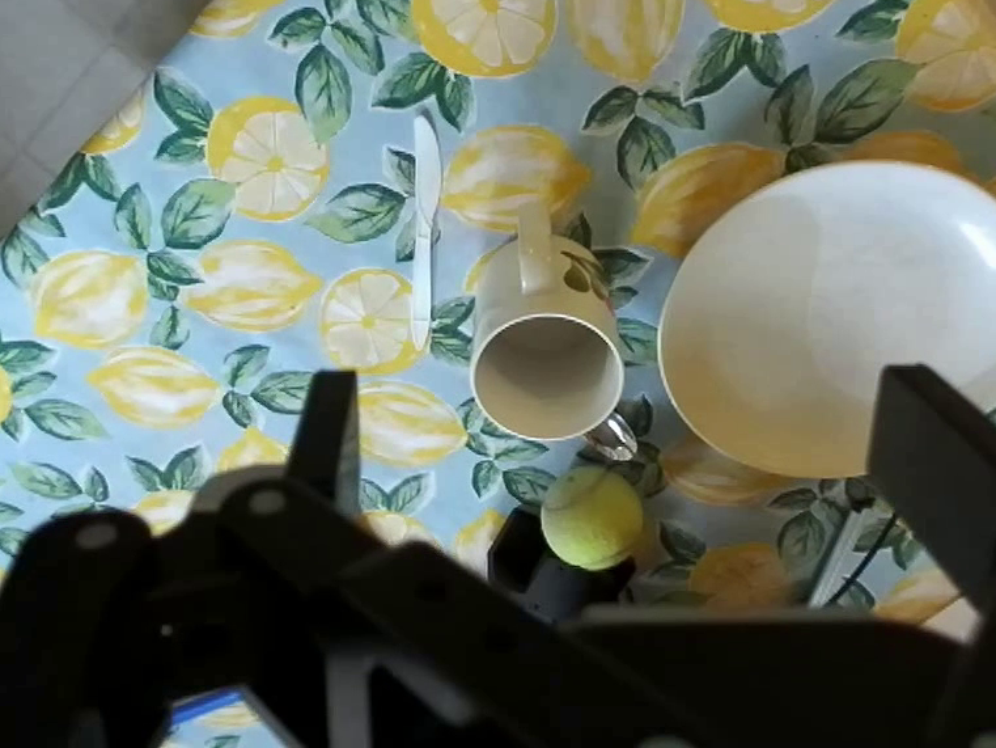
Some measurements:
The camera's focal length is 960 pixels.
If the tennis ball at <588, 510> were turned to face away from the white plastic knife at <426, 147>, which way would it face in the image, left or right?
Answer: Right.
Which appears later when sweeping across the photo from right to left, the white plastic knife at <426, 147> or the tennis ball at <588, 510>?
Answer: The white plastic knife.
